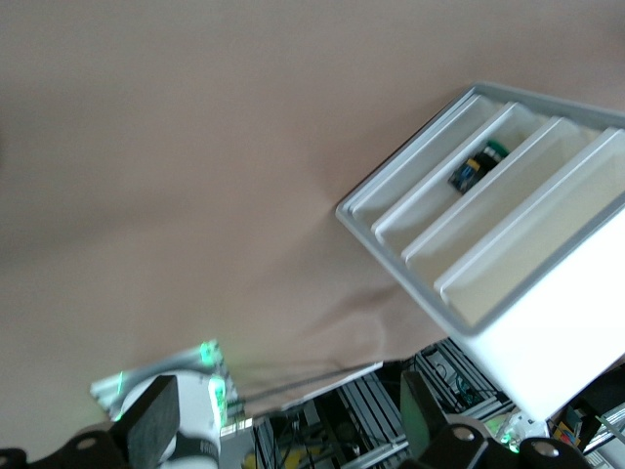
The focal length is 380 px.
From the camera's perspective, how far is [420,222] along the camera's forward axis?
0.50 m

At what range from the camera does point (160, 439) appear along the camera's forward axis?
5.24 inches

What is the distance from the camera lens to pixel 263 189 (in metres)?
0.51

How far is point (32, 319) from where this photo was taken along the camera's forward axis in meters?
0.48

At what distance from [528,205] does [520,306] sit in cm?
10.8

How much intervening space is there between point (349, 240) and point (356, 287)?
113 millimetres

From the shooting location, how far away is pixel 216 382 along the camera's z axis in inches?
25.46

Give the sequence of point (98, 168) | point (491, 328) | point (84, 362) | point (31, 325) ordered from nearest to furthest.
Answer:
point (491, 328)
point (98, 168)
point (31, 325)
point (84, 362)

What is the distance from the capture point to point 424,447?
114mm

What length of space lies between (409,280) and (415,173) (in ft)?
0.59

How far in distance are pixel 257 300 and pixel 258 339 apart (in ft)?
0.30

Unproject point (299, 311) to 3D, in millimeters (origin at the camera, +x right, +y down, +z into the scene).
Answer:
(-28, 127, 663)

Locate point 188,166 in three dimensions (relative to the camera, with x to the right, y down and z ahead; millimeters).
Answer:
(-153, -87, 455)

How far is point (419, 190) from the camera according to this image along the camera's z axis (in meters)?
0.50

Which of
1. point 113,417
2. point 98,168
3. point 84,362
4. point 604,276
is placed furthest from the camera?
point 113,417

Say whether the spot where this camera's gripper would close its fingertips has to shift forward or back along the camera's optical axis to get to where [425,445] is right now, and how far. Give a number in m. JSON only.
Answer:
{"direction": "back", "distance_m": 0.051}

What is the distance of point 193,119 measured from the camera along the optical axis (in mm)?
429

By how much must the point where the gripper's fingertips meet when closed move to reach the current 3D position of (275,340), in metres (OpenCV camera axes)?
(-0.061, 0.120, 0.515)

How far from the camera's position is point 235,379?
692 mm

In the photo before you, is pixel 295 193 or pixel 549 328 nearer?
pixel 549 328

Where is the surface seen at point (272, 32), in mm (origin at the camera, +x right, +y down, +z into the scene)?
(-47, -227, 414)

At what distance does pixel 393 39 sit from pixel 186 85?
0.26m

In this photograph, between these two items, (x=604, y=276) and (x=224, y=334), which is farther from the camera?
(x=224, y=334)

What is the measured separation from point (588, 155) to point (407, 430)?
0.38 metres

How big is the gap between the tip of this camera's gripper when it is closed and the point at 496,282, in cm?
28.6

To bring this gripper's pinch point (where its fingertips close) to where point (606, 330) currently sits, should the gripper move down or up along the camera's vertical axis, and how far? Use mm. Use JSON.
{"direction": "down", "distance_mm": 45}

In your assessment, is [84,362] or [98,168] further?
[84,362]
